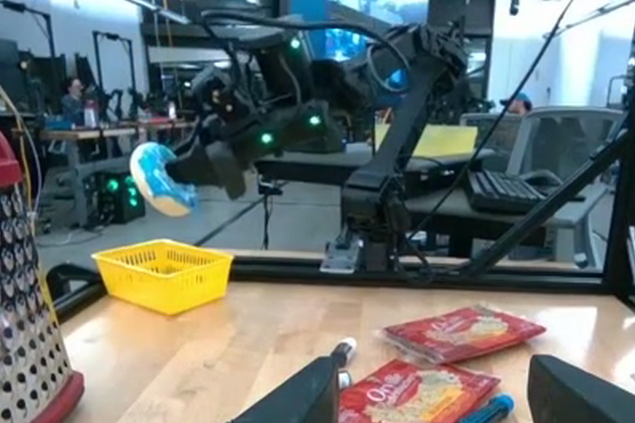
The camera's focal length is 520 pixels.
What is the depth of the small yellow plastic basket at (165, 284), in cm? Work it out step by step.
True size ≈ 16.8 cm
Edge pixels: (95, 260), (225, 290)
Size in pixels = sqrt((225 - 95)^2 + (290 - 260)^2) = 133 px
Depth = focal length * true size / size in pixels = 520 * 16.8 / 133 = 65.7 cm
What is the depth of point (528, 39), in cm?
366.0
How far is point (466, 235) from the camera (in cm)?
103.0
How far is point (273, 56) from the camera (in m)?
0.536
